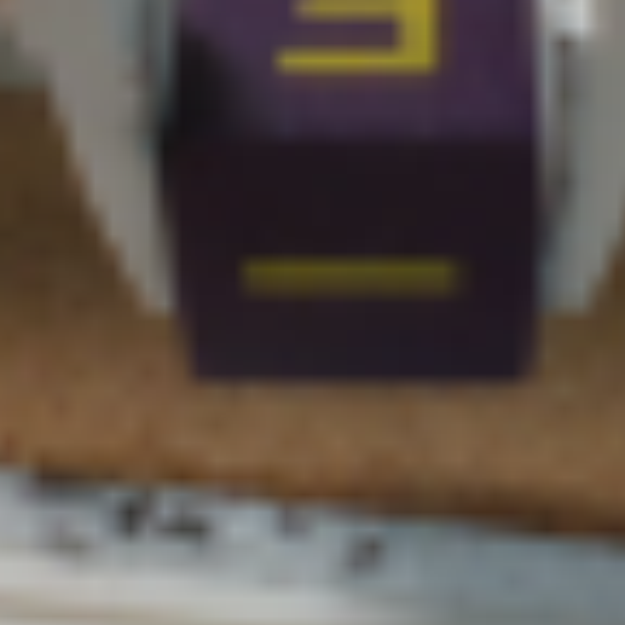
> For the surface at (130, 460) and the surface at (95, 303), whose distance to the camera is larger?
The surface at (95, 303), by depth.
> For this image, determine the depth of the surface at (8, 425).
The depth is 0.229 m.
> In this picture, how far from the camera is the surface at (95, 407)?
Close to 0.238 m.
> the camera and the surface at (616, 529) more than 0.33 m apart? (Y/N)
N
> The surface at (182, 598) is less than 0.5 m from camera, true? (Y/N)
Y
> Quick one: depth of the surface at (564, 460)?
The camera is 0.234 m from the surface at (564, 460).
